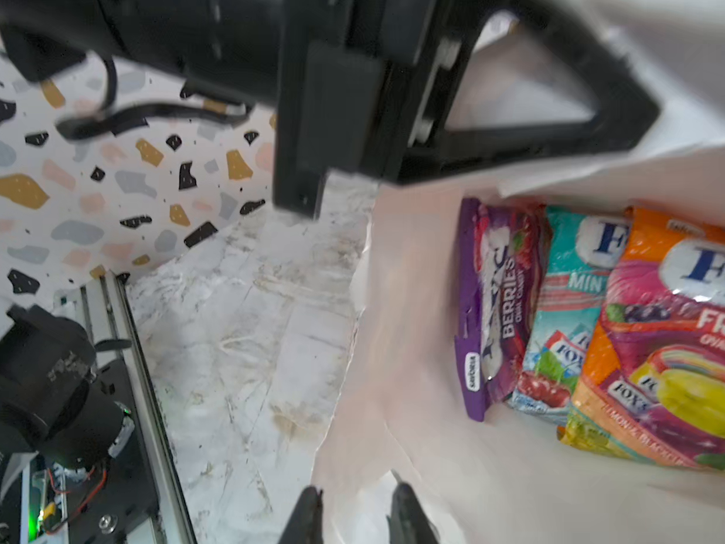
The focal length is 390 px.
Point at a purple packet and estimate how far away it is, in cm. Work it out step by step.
Position in the image: (500, 233)
Endpoints: (495, 401), (500, 206)
Apparent size = √((500 − 495)² + (401 − 206)²) = 195 px
Real size ≈ 12.6 cm
Distance = focal length × real size ÷ apparent size = 390 × 12.6 ÷ 195 = 25.2 cm
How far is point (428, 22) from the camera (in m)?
0.081
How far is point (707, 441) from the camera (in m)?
0.233
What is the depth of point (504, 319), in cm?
26.3
